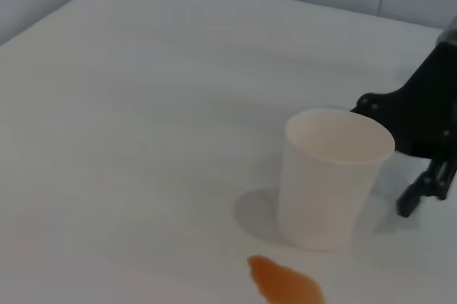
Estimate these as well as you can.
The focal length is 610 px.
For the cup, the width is 5.9 centimetres.
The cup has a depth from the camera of 42.9 centimetres.
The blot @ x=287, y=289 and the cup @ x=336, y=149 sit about 10.7 centimetres from each other.
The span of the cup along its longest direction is 9.8 centimetres.
